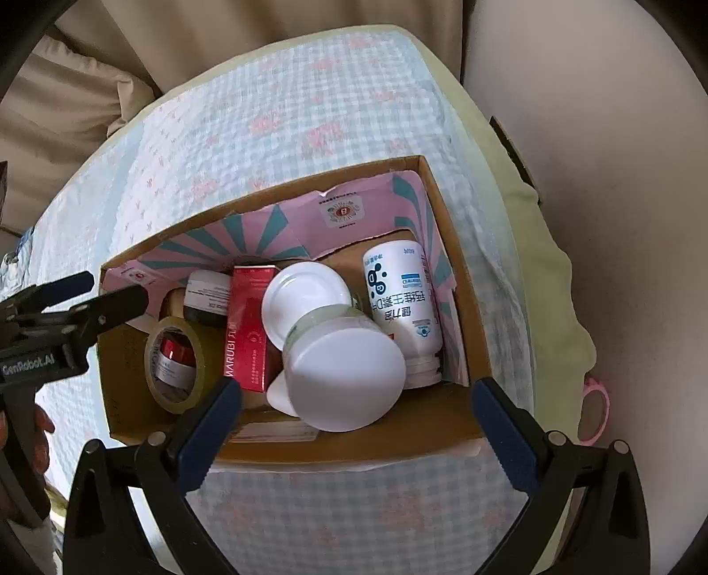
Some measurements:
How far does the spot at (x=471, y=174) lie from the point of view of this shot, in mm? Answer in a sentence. The camera sees the spot at (x=471, y=174) at a depth of 238mm.
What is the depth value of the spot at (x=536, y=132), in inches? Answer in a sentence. Along the camera's viewing axis, the spot at (x=536, y=132) is 13.2in out.
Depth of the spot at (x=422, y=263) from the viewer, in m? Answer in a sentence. The z-distance from the camera to the spot at (x=422, y=263) is 0.191m.
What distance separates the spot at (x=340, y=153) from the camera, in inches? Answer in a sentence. The spot at (x=340, y=153) appears at a camera distance of 10.6in.
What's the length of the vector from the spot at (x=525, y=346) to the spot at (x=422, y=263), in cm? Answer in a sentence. Measured point to point, the spot at (x=525, y=346) and the spot at (x=422, y=263) are 11.6cm apart.
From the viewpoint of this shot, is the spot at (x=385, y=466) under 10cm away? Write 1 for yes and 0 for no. 0
